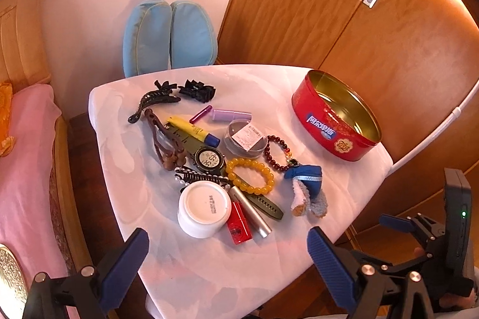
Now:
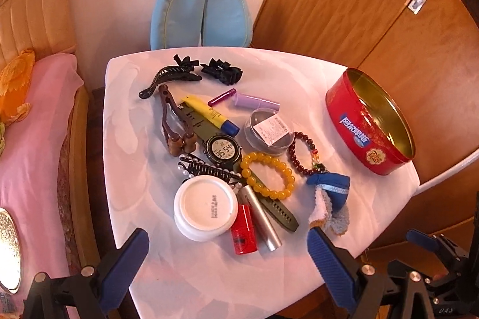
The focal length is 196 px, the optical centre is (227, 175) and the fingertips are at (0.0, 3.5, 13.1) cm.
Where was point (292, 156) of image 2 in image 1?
[268, 157]
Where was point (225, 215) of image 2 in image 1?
[222, 209]
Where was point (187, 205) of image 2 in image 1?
[190, 205]
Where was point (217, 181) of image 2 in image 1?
[210, 184]
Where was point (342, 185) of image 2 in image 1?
[315, 174]
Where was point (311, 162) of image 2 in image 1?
[286, 159]
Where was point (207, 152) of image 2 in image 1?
[196, 163]
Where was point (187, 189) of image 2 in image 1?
[188, 193]
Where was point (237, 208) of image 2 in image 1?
[230, 204]
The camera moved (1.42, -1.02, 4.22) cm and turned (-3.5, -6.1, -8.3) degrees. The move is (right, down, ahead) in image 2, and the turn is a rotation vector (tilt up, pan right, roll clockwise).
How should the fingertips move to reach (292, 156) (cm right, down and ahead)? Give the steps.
In image 1: (268, 157)
Lens distortion: small
With the camera's turn undone = (268, 157) rotated by (3.5, 6.1, 8.3) degrees = (294, 152)
Parallax in y = 152 − 156 = -4 px, too small to triangulate
Depth by eye ≈ 28.2 cm
Right of the camera ≈ 9.8 cm
Down from the camera ≈ -2.9 cm
From the fingertips = (right, down, depth) − fingertips = (9.8, -2.9, 28.2) − (0.0, 3.5, 13.1) = (9.8, -6.4, 15.1) cm
Would the fingertips close on that exact spot? no
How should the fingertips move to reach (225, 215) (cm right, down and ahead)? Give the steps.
In image 1: (222, 209)
Lens distortion: small
With the camera's turn undone = (222, 209) rotated by (3.5, 6.1, 8.3) degrees = (239, 197)
Parallax in y = 197 − 215 = -18 px
Pixels from centre = 197 − 175 = 22 px
Depth = (focal length × move down − pixels from centre × move ahead) / parallax = (196 × (-1.02) − 22 × 4.22) / (-18) = (-199.92 − 92.84) / (-18) = -292.76 / (-18) = 16.3 cm
Right of the camera = (x − centre x) × depth / focal length = (225 − 227) × 16.3 / 196 = -0.2 cm
Down from the camera = (y − centre y) × depth / focal length = (215 − 175) × 16.3 / 196 = 3.3 cm
From the fingertips = (right, down, depth) − fingertips = (-0.2, 3.3, 16.3) − (0.0, 3.5, 13.1) = (-0.2, -0.2, 3.2) cm
Would the fingertips close on that exact spot? no
